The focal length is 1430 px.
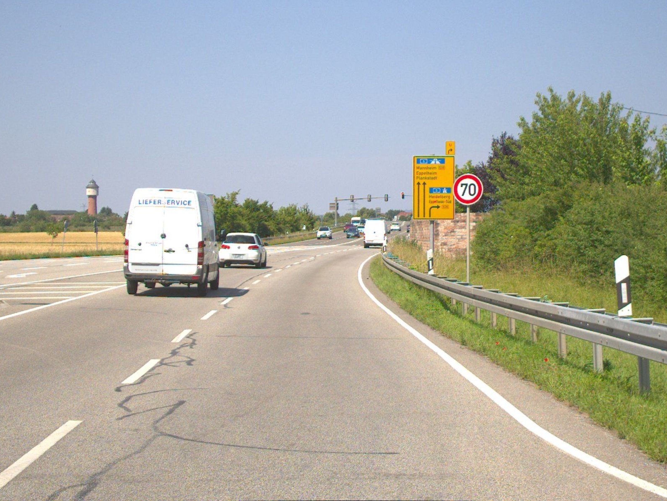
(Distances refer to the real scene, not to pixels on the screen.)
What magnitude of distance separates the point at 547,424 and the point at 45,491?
471 cm

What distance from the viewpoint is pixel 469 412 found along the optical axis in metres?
12.4

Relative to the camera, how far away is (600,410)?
12359 millimetres

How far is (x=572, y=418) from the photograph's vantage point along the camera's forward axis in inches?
473

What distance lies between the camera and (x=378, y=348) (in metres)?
19.6

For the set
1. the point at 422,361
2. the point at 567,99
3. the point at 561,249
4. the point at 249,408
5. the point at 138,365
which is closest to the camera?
the point at 249,408

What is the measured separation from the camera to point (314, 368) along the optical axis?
16.6 m

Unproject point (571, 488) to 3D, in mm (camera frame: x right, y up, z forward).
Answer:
(1459, -1449, 8757)

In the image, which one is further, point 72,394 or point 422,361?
point 422,361

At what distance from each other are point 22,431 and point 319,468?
2.71 metres

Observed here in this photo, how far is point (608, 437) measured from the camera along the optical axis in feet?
36.1

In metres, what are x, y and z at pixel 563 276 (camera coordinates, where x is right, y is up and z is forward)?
(5.71, -0.63, 35.35)

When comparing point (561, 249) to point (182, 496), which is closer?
point (182, 496)

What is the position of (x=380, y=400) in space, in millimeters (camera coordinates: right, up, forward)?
(442, -1387, 13319)

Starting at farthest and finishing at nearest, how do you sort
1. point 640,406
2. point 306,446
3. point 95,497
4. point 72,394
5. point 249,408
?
point 72,394 → point 249,408 → point 640,406 → point 306,446 → point 95,497

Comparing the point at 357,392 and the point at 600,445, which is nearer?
the point at 600,445

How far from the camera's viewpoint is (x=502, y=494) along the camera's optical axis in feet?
28.1

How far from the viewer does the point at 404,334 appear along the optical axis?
74.8 ft

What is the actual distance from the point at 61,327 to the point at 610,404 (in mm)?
12127

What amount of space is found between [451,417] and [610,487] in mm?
3284

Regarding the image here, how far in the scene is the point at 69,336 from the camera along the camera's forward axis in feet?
68.0

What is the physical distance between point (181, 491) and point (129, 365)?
8.24 m

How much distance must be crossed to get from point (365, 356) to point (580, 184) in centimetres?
2329
